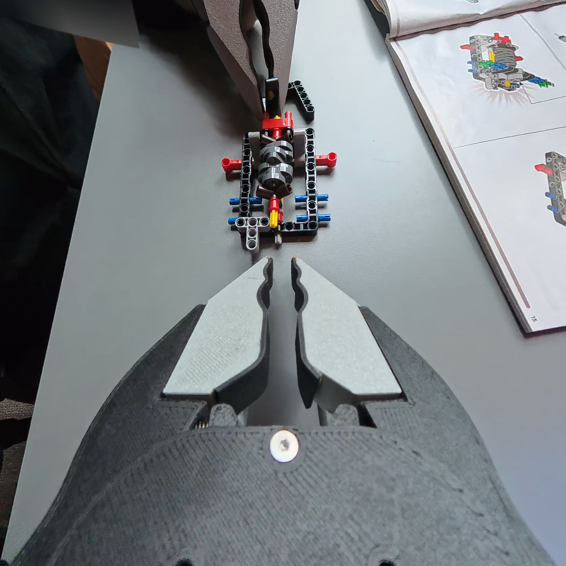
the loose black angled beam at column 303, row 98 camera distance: 202 mm
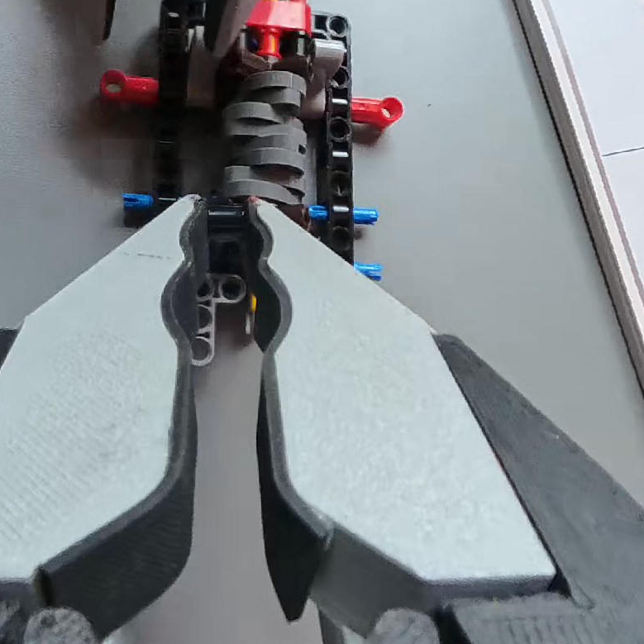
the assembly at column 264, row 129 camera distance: 166 mm
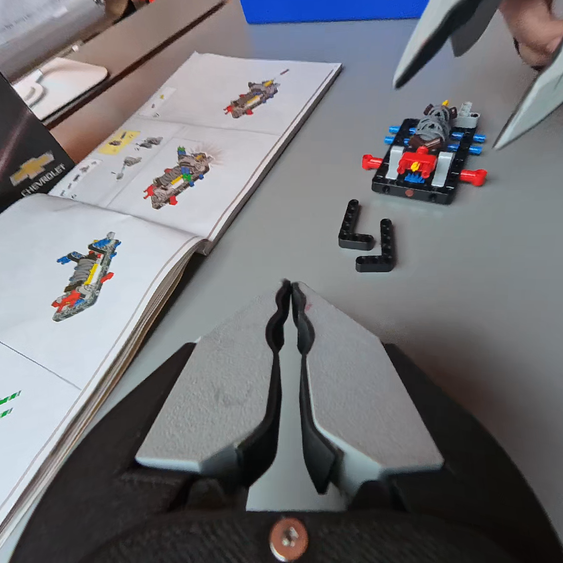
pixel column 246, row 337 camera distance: 97 mm
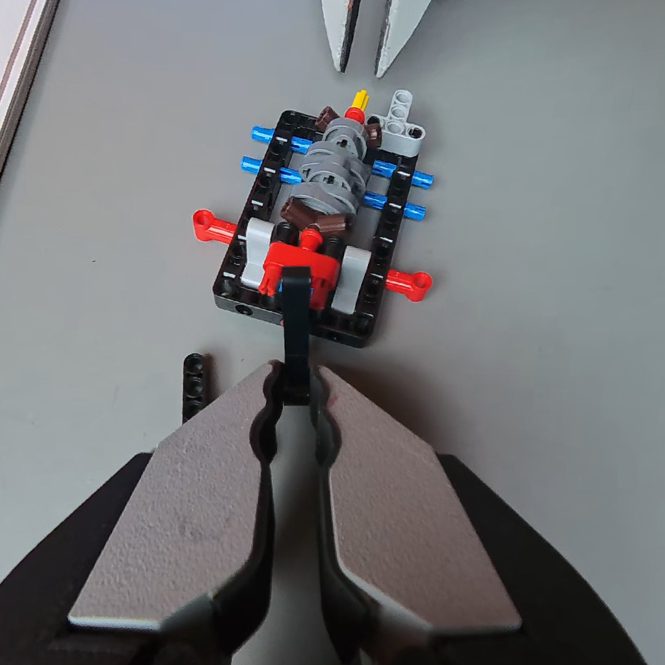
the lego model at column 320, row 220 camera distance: 154 mm
